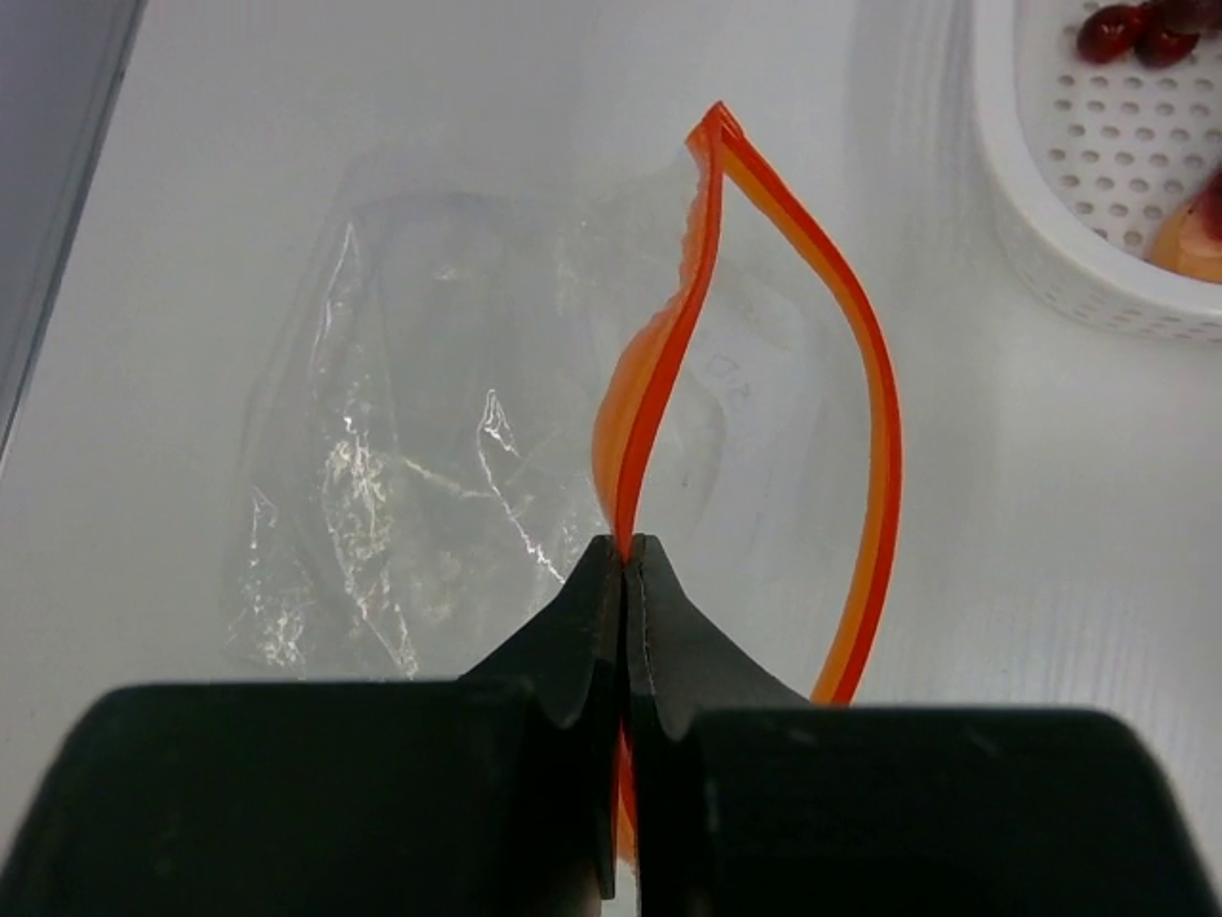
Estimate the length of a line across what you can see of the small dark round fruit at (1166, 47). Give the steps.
Physical span ≈ 1.8 cm
Opposite edges: (1138, 36), (1186, 55)
Span in the image = √((1186 - 1138)² + (55 - 36)²) = 52 px
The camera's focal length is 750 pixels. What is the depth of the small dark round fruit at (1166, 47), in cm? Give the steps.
Depth = focal length × physical span / span in the image = 750 × 1.8 / 52 = 26.0 cm
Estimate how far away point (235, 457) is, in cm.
35.2
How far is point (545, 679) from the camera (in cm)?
7.9
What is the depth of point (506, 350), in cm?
33.0
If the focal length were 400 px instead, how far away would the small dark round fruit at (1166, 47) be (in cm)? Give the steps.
Depth = focal length × physical span / span in the image = 400 × 1.8 / 52 = 13.8 cm
